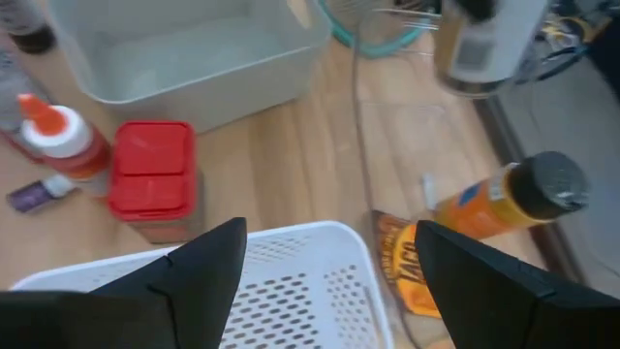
To turn away from the orange black-capped bottle near (513,198), should the wrist camera pan right or left?
1: left 2: right
1
Looking from the camera, on which side of the orange black-capped bottle near (513,198) would you fail to find the white cap near (53,137), right or left?
1: right 2: left
1
Between saying the white cap near (53,137) is on the photo's right and saying it is on the photo's left, which is the mistake, the first or the second?
1: the first 2: the second
1
